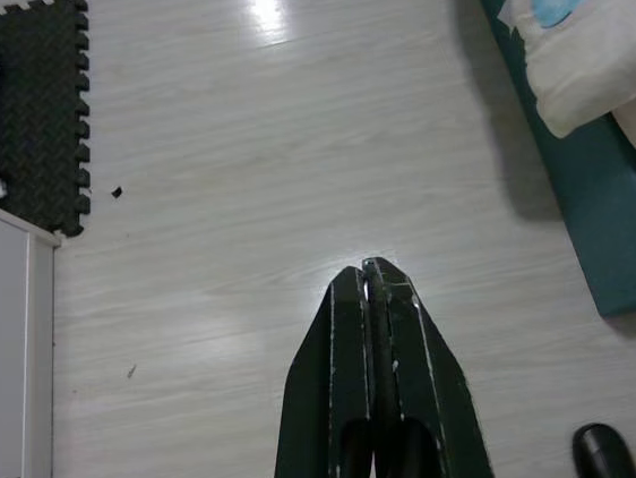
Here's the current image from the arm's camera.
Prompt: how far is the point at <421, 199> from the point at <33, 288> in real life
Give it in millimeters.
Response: Around 665 millimeters.

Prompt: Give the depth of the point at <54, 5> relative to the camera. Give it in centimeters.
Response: Around 103.0 centimeters.

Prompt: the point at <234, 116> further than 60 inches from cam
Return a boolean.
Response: False

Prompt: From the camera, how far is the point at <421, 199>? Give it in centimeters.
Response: Around 79.7 centimeters.

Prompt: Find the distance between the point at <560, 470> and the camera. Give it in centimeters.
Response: Around 62.0 centimeters.

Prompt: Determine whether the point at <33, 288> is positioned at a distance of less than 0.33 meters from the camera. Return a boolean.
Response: False

